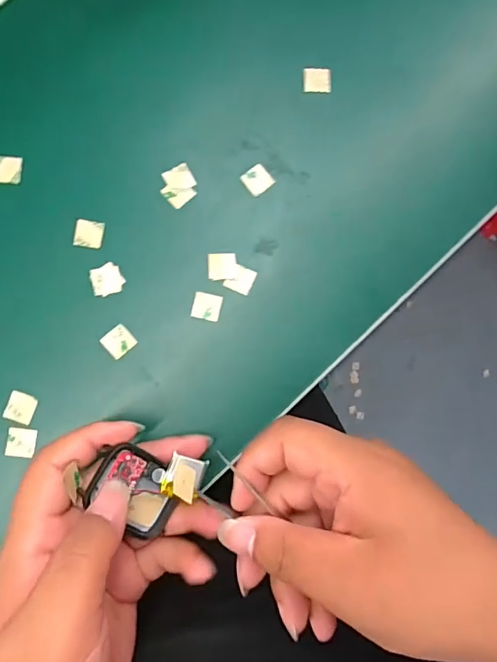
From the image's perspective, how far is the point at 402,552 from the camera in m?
0.183

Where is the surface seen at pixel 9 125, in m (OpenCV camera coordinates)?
(-0.144, -0.124, 0.280)

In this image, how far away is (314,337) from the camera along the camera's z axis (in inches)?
41.29

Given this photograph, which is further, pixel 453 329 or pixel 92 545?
pixel 453 329

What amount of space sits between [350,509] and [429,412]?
924 mm

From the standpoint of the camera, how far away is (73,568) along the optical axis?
18.7cm

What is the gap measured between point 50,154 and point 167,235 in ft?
0.284

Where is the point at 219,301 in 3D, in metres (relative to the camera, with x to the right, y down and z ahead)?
(-0.017, -0.017, 0.277)

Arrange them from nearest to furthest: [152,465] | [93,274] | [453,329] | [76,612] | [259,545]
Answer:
[76,612]
[259,545]
[152,465]
[93,274]
[453,329]

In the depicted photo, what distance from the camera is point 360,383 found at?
3.354ft

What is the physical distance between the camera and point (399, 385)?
1028 mm

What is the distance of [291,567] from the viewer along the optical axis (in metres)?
0.197

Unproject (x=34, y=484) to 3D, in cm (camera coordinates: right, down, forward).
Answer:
(-9.6, 6.9, 21.0)

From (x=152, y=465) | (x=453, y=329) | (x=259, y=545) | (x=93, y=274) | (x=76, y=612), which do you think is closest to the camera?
(x=76, y=612)

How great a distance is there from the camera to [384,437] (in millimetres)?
1033

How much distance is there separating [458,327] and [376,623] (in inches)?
36.18

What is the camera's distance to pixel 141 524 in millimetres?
237

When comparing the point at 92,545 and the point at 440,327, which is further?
the point at 440,327

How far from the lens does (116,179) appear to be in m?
0.280

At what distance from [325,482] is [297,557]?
0.109ft

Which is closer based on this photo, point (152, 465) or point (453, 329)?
point (152, 465)

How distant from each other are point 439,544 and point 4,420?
0.229 metres

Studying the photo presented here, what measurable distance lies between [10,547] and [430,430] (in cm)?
99.2
